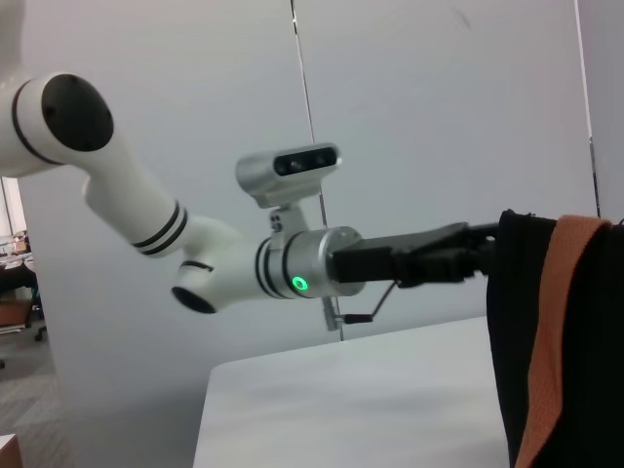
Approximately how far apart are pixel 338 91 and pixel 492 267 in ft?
1.748

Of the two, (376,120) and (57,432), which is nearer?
(376,120)

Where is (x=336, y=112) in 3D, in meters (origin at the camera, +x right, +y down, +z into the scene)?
(0.025, -0.169, 0.811)

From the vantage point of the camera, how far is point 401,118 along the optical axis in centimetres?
82.3

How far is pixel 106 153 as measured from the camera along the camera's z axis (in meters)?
0.470

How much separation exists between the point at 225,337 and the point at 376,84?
0.409 meters

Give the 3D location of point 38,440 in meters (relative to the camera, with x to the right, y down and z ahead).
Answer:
(-0.940, 0.687, 1.999)

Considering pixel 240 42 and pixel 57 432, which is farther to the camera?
pixel 57 432

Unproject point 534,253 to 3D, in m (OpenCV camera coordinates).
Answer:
(0.110, 0.009, 0.301)

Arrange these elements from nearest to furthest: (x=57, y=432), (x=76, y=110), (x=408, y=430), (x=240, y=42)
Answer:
1. (x=76, y=110)
2. (x=408, y=430)
3. (x=240, y=42)
4. (x=57, y=432)

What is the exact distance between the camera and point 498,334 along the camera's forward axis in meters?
0.332

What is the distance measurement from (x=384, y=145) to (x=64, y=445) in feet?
5.402

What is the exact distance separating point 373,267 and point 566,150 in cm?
52.0

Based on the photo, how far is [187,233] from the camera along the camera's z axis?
559 millimetres

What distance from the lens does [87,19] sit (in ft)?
2.499

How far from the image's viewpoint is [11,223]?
3680mm

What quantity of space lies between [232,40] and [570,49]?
473mm

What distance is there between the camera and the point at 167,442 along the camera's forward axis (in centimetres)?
83.0

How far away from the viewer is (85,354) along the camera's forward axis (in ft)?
2.640

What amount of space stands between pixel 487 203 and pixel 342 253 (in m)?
0.436

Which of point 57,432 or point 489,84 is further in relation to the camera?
point 57,432

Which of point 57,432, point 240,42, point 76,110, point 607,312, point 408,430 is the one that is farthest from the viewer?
point 57,432

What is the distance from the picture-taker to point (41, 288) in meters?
0.790
